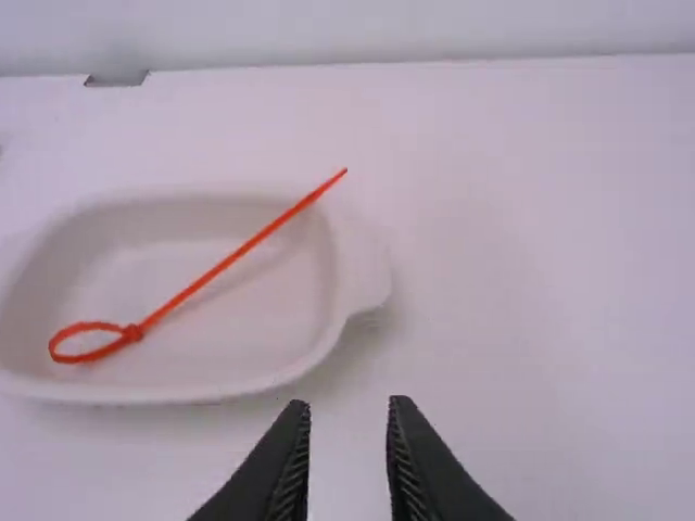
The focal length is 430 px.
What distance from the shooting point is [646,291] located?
0.870 ft

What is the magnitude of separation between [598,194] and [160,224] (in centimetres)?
32.3

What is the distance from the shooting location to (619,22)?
47.0 centimetres

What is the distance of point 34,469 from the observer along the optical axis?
20.5 cm

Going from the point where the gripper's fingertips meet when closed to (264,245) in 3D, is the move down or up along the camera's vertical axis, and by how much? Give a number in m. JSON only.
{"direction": "up", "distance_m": 0.048}

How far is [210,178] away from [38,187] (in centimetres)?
14.1

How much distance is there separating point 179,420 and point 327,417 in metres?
0.08

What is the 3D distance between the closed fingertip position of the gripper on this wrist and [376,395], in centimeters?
13.5

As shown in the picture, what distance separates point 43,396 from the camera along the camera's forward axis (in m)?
0.19

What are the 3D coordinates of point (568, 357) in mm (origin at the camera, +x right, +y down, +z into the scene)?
(123, 52, 237)

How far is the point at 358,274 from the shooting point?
0.745 ft

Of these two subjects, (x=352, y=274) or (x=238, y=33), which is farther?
(x=238, y=33)

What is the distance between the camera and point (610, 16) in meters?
0.47

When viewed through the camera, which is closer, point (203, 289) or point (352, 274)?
point (352, 274)

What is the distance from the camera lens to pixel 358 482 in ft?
0.65

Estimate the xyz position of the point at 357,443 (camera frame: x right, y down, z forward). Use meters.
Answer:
(0.004, 0.088, 0.209)

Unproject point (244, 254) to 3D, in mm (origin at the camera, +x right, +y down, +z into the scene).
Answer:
(-70, -7, 289)

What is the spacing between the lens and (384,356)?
239 mm

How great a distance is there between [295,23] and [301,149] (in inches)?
7.37

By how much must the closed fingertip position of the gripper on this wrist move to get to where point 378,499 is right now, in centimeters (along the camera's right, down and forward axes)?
(1.3, 7.2, 9.8)

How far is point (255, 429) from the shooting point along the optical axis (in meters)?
0.21

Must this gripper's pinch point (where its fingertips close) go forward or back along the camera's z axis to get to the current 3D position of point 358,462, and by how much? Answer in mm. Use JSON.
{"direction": "forward", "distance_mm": 108}

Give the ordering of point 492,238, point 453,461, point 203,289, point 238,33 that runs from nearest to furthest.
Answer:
point 453,461
point 203,289
point 492,238
point 238,33

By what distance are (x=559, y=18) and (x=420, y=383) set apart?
454mm

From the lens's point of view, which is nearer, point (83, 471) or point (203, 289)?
point (83, 471)

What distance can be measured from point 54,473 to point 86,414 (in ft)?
0.10

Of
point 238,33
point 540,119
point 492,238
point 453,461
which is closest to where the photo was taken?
point 453,461
